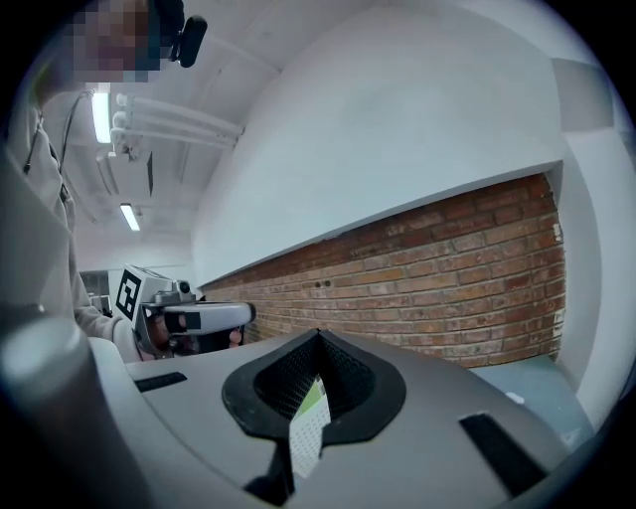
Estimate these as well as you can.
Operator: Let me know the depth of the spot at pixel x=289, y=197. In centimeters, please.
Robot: 74.9 centimeters
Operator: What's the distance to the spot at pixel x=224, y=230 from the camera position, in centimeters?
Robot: 145.9 centimeters
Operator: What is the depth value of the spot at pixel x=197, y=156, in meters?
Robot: 1.507 meters
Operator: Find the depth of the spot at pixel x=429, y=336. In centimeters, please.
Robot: 47.9 centimeters
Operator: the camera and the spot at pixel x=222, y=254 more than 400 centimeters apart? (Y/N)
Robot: N
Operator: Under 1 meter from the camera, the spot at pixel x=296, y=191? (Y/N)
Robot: Y
